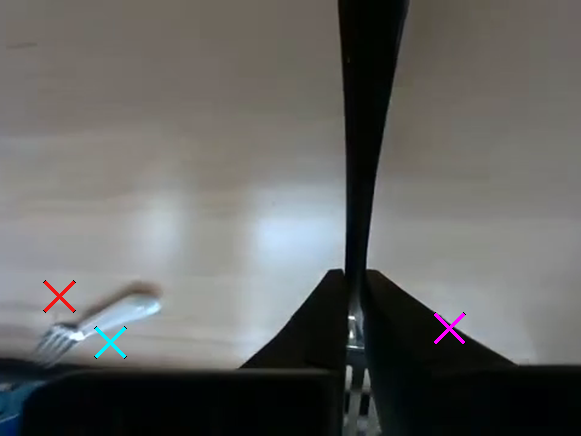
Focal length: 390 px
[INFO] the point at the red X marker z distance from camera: 9.8 in.
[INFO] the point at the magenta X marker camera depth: 2.7 in.
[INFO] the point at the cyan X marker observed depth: 12.7 in.
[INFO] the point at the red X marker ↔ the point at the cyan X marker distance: 3.5 in.
